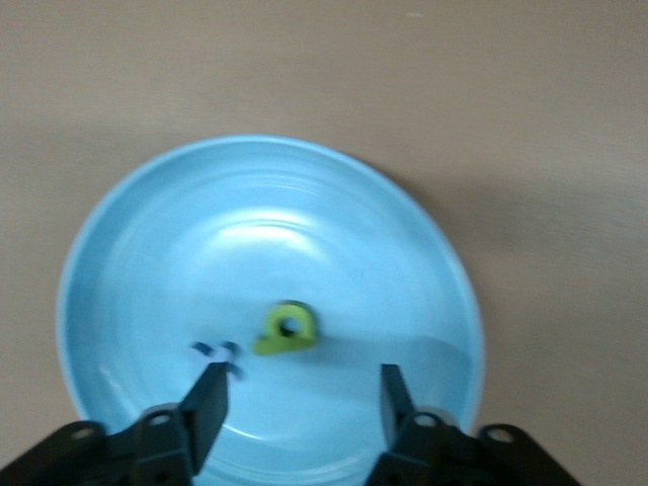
Query: How far should I advance the hand so its fingertips are level with the yellow-green letter @ (288, 330) in centimeters? Tell me briefly.
Result: 3.1 centimeters forward.
Query: Please report the left/right offset of the point @ (215, 351) from the gripper. Use centimeters. Tell me briefly.
Result: My estimate is 4.7 centimeters left.
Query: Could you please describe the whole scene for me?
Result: A round, light blue plate sits on a plain brownish surface, with a small green object that has a rounded loop and a smaller pale and dark blue object on it. Two black gripper fingers reach in from the bottom of the view. The picture is slightly blurry.
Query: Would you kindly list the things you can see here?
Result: I can see a blue plate, a small green looped object, a small pale and dark blue object, and two black gripper fingers.
Query: From the wrist cam's point of view, where is the yellow-green letter @ (288, 330) relative to the gripper's aim, horizontally and vertically in centimeters? Tell me briefly.
Result: Move 0.9 centimeters left and 1.9 centimeters up.
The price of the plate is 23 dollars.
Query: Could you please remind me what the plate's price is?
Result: 23 dollars.
Query: How should I move, left or right, to get my gripper in line with the blue plate @ (122, 233)? Tell me briefly.
Result: Left!
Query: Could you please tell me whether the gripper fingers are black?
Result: Yes, they are black.
